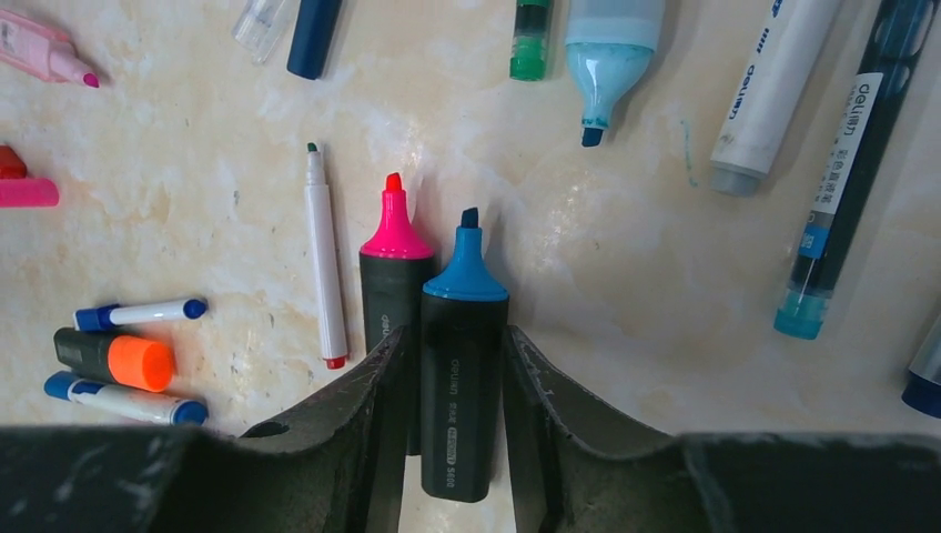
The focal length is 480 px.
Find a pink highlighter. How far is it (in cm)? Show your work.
Pixel: (37, 49)
Opposite edges: (38, 77), (56, 29)
Apparent span = √((56 − 38)² + (77 − 29)²) = 51 px
Real span ≈ 2.6 cm
Depth = focal length × real span / apparent span = 480 × 2.6 / 51 = 24.5 cm
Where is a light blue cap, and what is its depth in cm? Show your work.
Pixel: (801, 311)
Opposite edges: (793, 336), (807, 294)
Apparent span = √((807 − 793)² + (336 − 294)²) = 44 px
Real span ≈ 1.1 cm
Depth = focal length × real span / apparent span = 480 × 1.1 / 44 = 12.0 cm
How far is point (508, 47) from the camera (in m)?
0.143
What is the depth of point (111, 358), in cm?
25.0
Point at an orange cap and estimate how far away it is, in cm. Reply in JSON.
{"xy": [139, 355], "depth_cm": 24.0}
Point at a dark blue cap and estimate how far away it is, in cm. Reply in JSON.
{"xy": [919, 388], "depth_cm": 10.6}
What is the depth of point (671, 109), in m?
0.126
